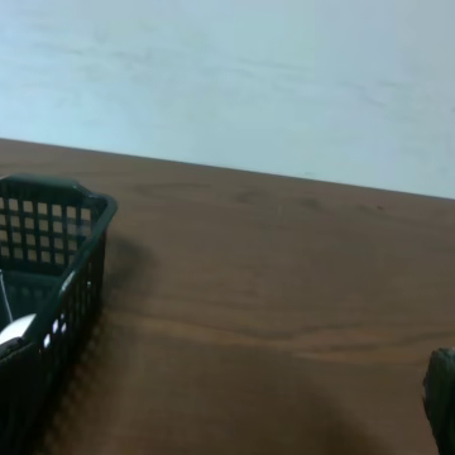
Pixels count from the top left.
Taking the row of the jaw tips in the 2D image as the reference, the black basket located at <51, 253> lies above it.
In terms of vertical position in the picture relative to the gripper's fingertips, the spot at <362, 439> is further down.
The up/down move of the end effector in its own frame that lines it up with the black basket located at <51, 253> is 9.5 centimetres down.
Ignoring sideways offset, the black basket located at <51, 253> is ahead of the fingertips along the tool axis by 23.4 centimetres.
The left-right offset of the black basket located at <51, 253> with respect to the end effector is 15.4 centimetres left.
